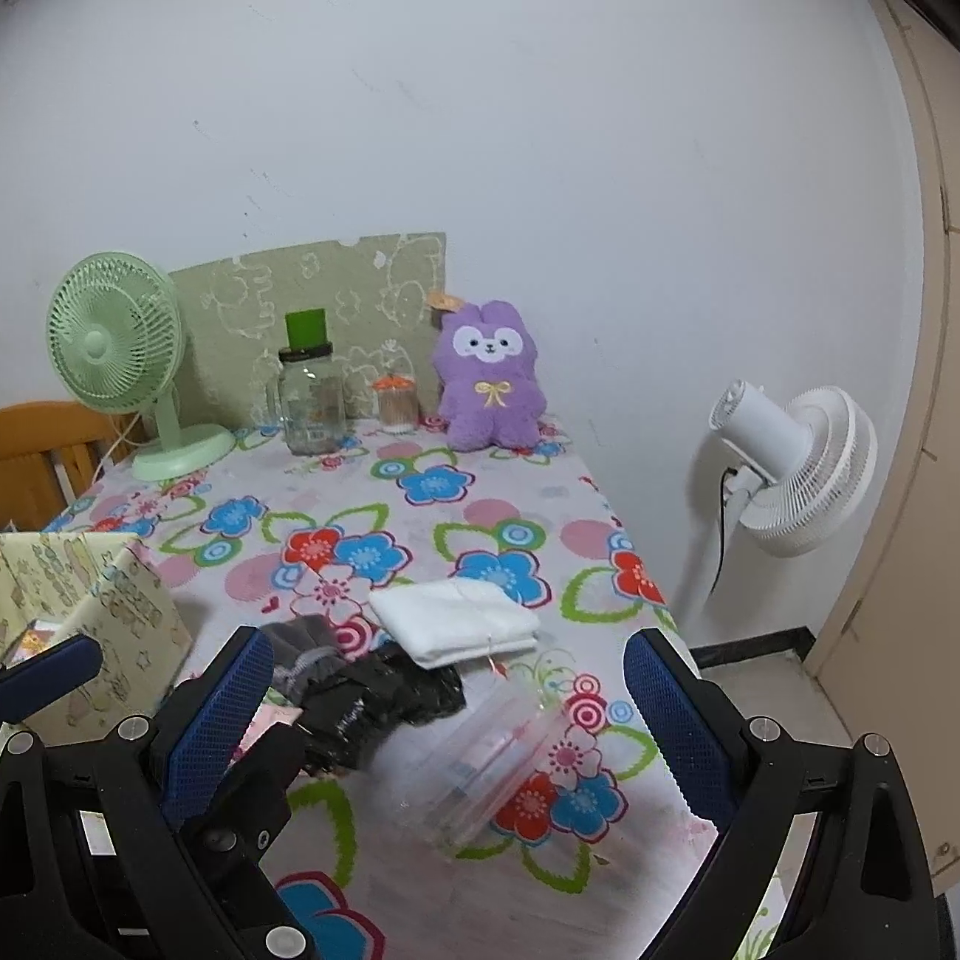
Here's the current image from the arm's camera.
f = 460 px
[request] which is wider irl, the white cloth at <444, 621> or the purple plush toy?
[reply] purple plush toy
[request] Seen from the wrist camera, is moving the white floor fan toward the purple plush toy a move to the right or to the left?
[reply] left
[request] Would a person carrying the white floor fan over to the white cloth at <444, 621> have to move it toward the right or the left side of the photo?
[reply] left
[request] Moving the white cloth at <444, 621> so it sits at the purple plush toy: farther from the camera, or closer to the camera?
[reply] farther
